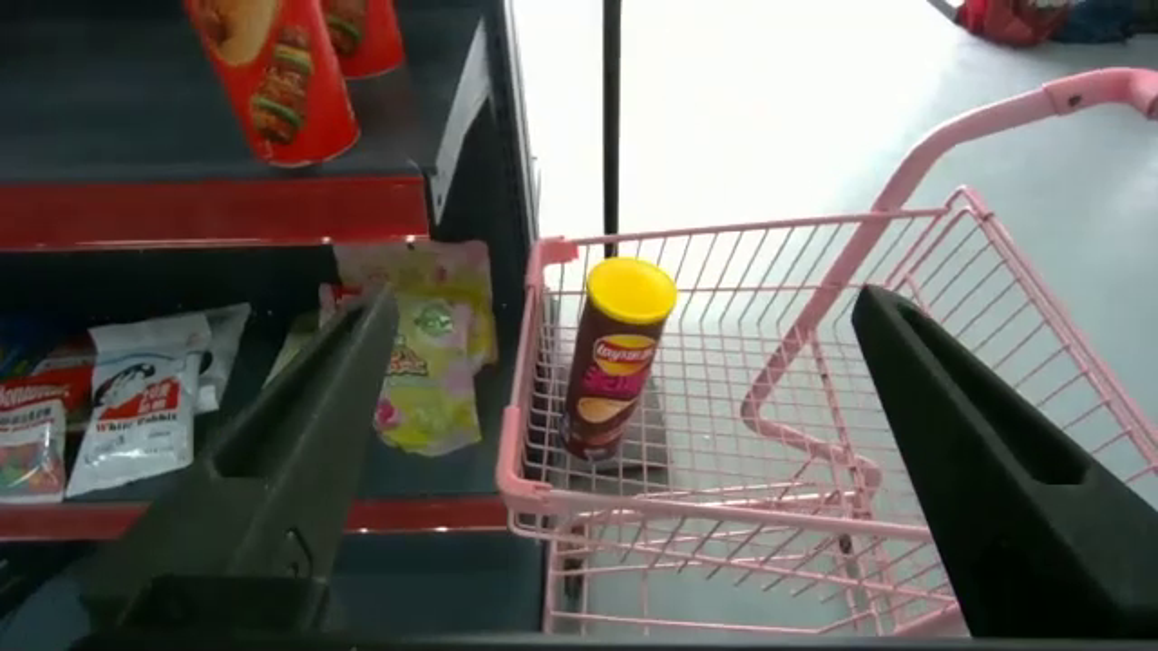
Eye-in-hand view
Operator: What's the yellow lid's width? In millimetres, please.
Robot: Approximately 68 millimetres.
